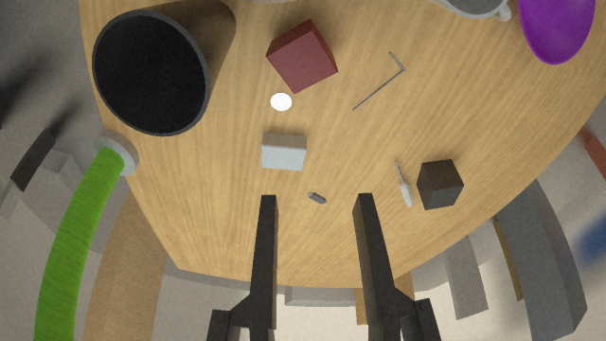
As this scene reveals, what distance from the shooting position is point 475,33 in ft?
0.56

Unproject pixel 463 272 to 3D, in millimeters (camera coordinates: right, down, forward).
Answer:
(1586, 1006, 1796)

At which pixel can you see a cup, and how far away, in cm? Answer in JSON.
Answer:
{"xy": [163, 63], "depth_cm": 16.4}

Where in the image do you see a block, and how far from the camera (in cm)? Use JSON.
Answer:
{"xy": [283, 151], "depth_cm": 27.3}

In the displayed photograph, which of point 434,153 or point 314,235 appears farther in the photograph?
point 314,235

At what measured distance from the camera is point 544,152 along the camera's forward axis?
294 millimetres

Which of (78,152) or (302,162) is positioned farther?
(78,152)

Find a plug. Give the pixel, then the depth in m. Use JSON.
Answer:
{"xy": [316, 198], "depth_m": 0.380}

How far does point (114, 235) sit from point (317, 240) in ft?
4.41

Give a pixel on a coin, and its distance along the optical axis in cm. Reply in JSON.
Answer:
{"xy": [280, 101], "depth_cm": 24.9}

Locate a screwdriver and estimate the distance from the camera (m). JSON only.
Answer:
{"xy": [404, 188], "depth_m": 0.346}

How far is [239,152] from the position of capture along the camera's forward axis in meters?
0.31

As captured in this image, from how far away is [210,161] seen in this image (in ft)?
1.06

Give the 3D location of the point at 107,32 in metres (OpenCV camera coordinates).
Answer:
(-0.110, -0.077, 0.083)

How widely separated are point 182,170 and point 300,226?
253 mm

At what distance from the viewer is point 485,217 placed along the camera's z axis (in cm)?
47.5

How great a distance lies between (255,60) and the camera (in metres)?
0.21

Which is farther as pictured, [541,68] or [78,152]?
[78,152]

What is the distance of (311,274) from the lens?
72.7 cm

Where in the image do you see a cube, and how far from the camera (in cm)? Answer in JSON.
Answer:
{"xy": [301, 57], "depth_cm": 17.1}

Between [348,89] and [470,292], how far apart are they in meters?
2.46

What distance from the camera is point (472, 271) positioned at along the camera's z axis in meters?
1.83

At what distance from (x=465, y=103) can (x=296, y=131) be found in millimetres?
221
